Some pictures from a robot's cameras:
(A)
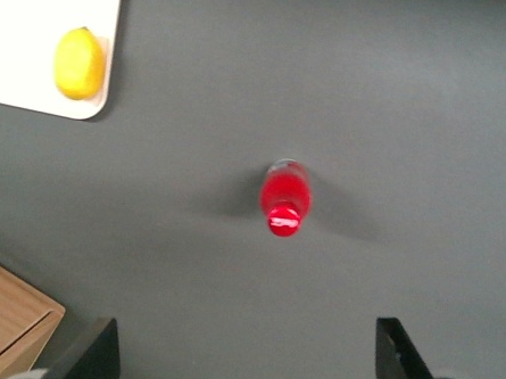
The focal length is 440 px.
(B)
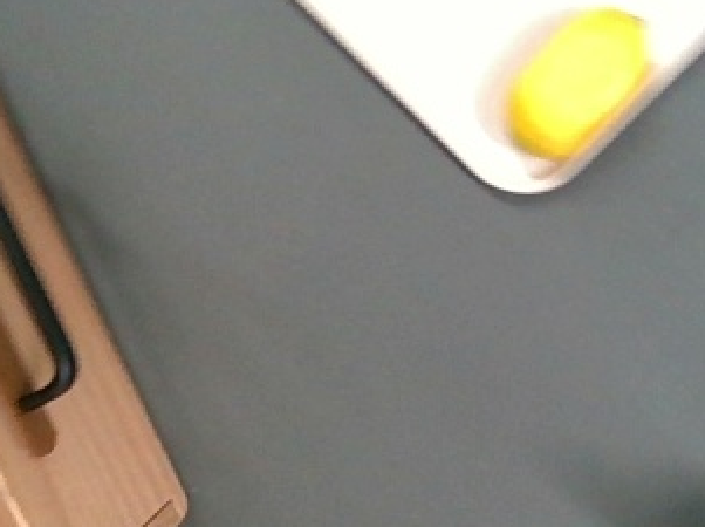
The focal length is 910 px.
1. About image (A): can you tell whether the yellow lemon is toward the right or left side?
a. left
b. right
a
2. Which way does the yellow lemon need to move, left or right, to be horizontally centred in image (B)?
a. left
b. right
a
